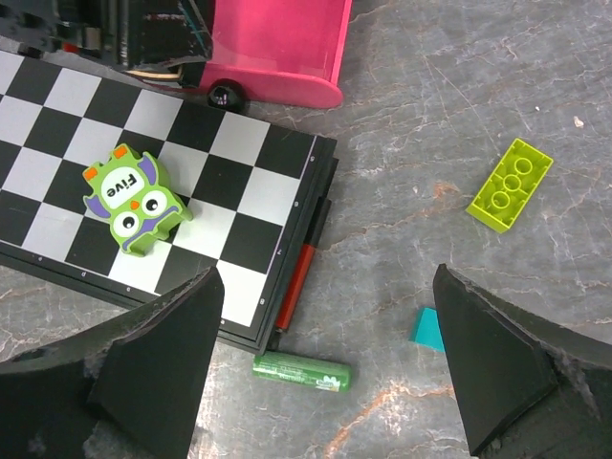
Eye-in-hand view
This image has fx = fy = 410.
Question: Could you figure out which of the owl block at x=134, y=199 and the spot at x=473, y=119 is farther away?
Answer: the spot at x=473, y=119

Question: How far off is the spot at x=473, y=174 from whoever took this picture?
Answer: around 12.5 inches

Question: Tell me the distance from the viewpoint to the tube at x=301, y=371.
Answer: around 11.1 inches

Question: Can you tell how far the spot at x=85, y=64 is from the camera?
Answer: around 15.1 inches

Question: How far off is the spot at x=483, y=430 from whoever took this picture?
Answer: around 3.9 inches

